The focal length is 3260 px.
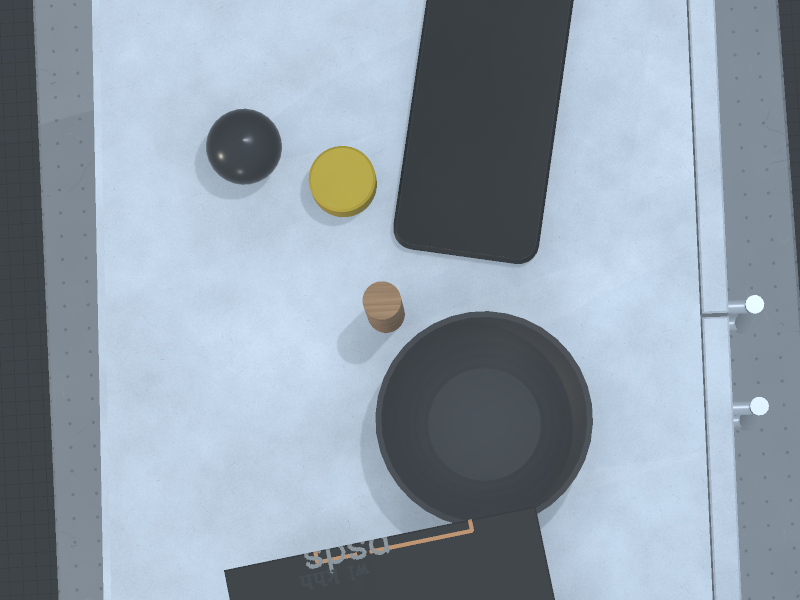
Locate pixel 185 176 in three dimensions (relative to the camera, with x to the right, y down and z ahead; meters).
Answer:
(-0.114, -0.065, 1.728)

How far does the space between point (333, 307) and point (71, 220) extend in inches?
22.33

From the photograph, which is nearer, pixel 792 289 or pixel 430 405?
pixel 430 405

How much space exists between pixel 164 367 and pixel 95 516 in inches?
20.64

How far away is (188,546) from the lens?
1.703 m

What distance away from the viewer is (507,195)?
1713mm

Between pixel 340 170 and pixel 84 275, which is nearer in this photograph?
pixel 340 170

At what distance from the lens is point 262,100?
1732 millimetres

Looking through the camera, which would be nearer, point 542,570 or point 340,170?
point 542,570

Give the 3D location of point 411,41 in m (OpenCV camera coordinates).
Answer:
(0.006, -0.137, 1.733)

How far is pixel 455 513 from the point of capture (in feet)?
5.486

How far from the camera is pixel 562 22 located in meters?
1.724

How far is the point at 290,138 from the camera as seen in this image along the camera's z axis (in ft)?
5.673

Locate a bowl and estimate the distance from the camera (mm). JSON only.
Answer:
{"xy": [483, 417], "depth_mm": 1703}

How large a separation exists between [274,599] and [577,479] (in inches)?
10.60

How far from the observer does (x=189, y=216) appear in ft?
5.661

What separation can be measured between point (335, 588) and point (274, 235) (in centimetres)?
29.5

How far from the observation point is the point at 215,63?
68.33 inches
